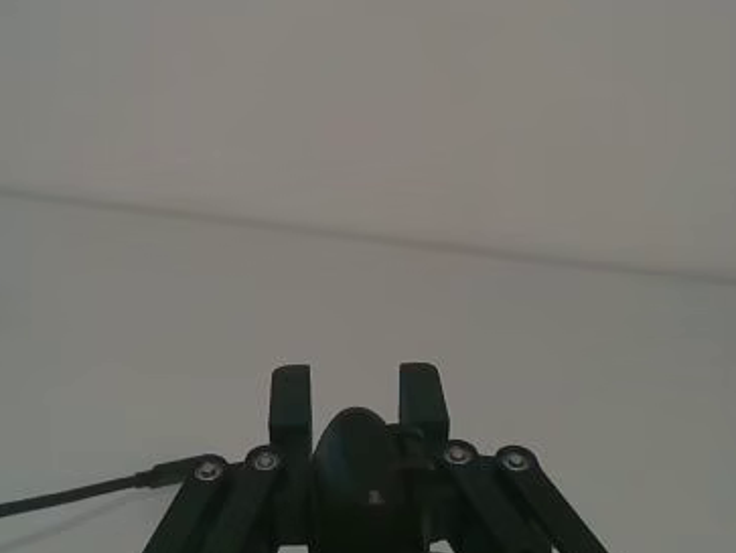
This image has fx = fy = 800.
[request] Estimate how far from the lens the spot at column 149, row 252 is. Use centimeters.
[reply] The spot at column 149, row 252 lies at roughly 59.7 cm from the camera.
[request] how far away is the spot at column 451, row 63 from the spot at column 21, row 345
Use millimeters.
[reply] The spot at column 21, row 345 and the spot at column 451, row 63 sit about 346 mm from each other.
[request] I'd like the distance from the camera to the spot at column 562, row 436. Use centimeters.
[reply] Seen from the camera, the spot at column 562, row 436 lies at a depth of 46.8 cm.
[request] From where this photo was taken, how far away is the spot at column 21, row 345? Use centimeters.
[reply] In camera coordinates, the spot at column 21, row 345 has a depth of 49.5 cm.
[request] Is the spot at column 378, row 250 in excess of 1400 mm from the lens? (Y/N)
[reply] N.
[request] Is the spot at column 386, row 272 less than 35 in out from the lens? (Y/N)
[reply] Y.
